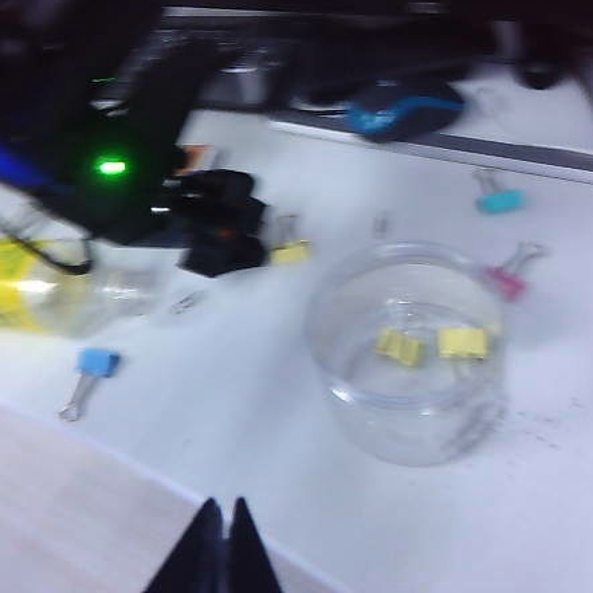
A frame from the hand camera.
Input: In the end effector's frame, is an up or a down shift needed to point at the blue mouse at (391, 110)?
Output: down
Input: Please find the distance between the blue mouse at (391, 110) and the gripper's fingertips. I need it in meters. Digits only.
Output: 0.402
